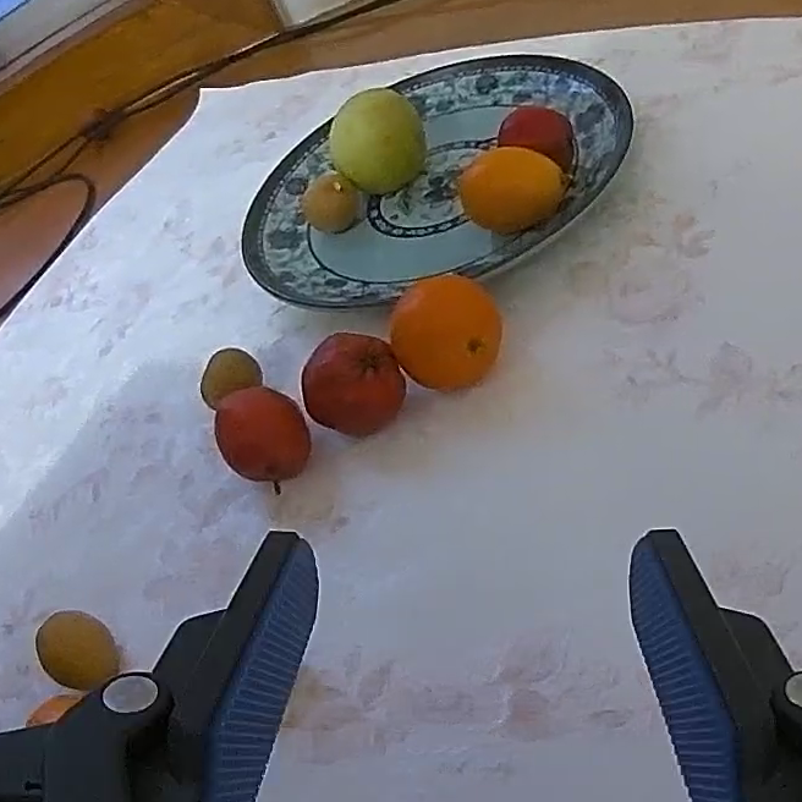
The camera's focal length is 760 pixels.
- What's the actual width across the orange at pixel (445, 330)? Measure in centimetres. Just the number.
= 3.5
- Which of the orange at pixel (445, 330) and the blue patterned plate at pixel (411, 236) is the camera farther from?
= blue patterned plate
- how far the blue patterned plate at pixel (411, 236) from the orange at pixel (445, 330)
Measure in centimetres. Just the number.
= 8.9
